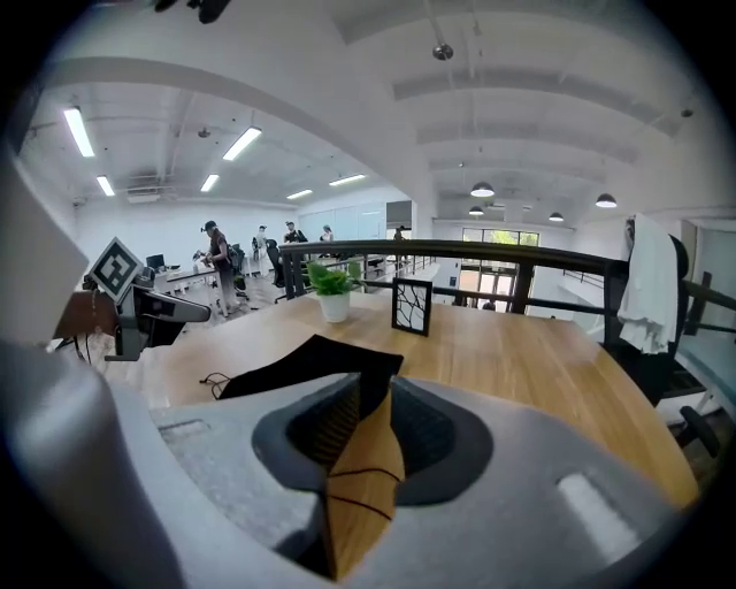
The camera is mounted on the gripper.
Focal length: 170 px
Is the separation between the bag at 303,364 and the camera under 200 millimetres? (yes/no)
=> No.
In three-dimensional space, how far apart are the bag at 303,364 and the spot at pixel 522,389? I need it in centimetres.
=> 43.6 centimetres.
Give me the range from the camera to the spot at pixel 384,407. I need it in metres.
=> 0.240 metres.
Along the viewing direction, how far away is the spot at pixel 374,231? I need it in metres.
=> 5.192 metres.
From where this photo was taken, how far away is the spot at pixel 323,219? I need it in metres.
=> 5.413 metres.
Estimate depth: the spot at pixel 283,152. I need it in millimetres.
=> 3235 millimetres.
